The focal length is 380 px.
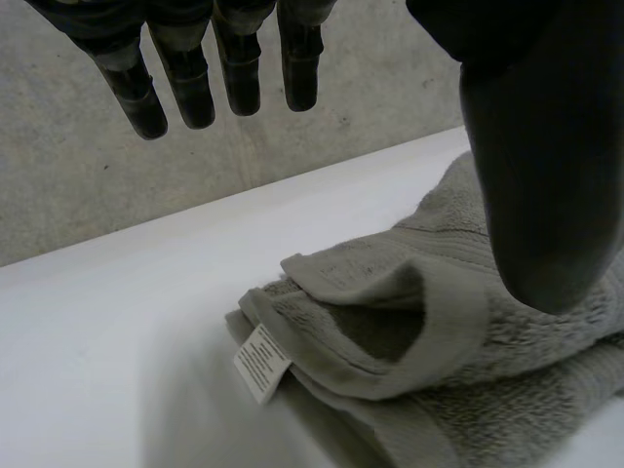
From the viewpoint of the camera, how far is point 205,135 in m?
0.635

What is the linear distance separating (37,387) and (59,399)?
0.029 m

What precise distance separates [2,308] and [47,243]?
0.729 feet

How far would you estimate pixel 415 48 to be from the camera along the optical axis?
75.7 cm

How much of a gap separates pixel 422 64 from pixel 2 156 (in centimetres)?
73.9

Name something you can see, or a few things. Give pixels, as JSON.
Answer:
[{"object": "small white label", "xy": [261, 363]}]

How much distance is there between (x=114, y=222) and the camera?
2.002 ft

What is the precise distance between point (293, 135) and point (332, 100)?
10.0cm

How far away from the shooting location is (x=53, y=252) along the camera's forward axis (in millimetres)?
565

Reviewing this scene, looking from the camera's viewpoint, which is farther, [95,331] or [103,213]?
[103,213]

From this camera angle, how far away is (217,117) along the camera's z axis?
636mm

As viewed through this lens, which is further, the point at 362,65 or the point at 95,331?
the point at 362,65

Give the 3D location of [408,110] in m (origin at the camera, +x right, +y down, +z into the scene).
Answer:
(0.196, -0.262, 0.788)

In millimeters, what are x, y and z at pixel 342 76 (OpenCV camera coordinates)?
(55, -299, 709)

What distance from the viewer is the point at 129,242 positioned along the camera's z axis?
0.529 m

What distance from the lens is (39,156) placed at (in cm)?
54.6

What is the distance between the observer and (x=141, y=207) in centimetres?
62.2

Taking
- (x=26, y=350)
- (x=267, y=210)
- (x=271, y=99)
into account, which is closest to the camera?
(x=26, y=350)
